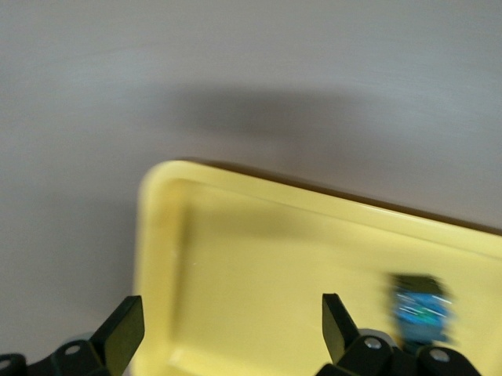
From where this photo was taken, how far away is the yellow tray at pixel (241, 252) (mm)? Answer: 276
